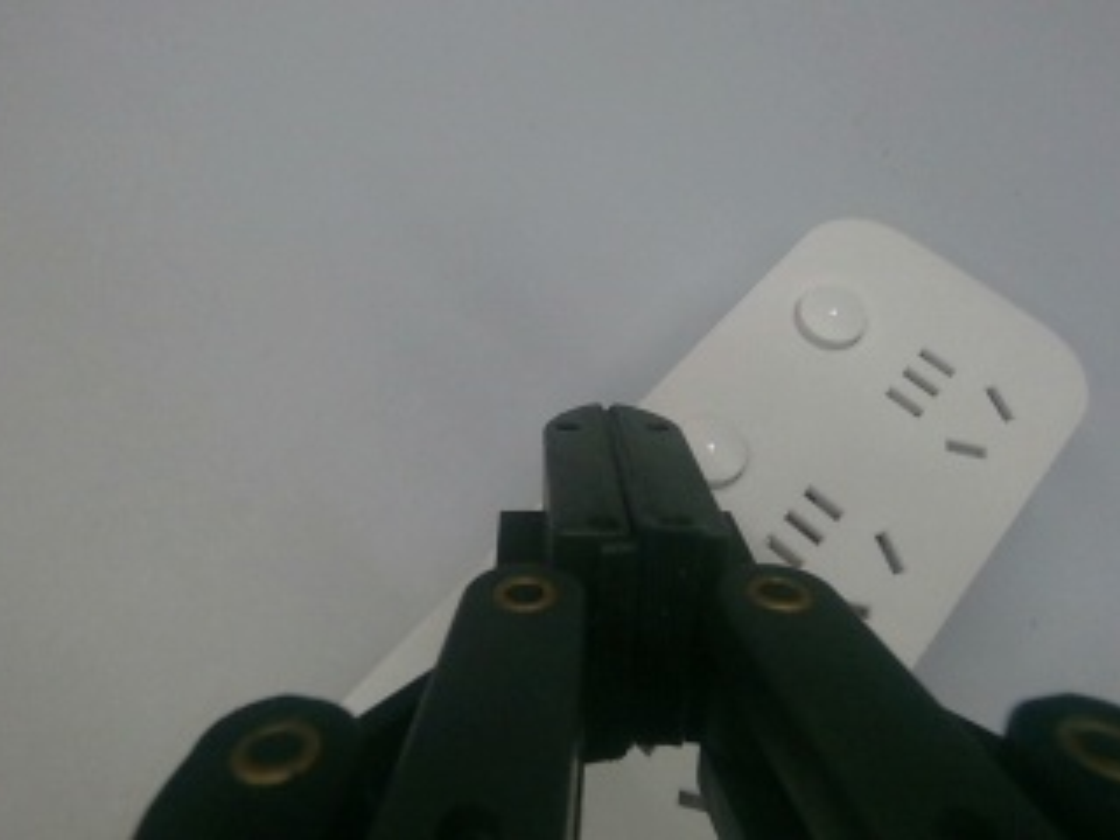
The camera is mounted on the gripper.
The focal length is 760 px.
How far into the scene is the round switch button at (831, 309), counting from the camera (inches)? 6
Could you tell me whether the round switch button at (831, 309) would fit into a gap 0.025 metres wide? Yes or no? Yes.
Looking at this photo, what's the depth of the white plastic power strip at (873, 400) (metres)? 0.15
